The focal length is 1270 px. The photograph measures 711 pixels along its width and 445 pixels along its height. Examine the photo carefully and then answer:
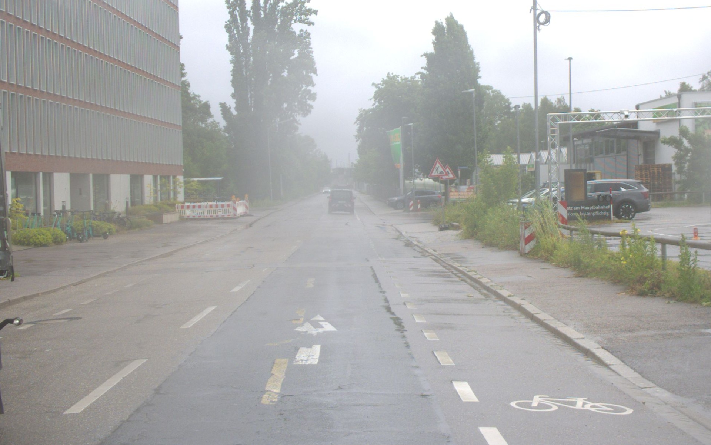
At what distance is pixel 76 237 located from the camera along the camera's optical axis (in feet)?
158

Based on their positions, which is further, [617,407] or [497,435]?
[617,407]

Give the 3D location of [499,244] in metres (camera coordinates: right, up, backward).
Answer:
(4.20, -0.74, -36.40)

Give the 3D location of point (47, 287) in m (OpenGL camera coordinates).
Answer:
(-5.63, -1.26, -23.37)

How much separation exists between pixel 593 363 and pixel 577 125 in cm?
2390

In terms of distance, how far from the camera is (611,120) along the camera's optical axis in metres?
34.9

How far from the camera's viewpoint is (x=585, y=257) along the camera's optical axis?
75.0 feet

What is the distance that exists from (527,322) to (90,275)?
539 inches

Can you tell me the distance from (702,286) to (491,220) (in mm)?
23951

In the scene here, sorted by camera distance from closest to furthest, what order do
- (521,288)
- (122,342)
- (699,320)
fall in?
(122,342), (699,320), (521,288)

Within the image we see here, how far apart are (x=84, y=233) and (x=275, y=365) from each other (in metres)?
43.1

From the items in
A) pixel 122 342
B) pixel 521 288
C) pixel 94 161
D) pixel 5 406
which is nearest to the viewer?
pixel 5 406

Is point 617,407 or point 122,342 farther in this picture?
point 122,342

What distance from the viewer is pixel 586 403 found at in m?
9.41

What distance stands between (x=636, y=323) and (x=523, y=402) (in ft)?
18.4

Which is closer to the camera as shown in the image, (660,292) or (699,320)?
(699,320)

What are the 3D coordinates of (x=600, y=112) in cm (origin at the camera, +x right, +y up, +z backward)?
(684, 289, -3512)

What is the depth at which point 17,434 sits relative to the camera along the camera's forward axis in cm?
783

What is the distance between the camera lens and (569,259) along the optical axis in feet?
84.1

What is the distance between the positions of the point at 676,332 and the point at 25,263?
7.25 meters

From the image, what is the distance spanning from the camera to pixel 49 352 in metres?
12.2

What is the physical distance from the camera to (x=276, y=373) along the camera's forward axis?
10.5 metres

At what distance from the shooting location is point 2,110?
27.1 ft
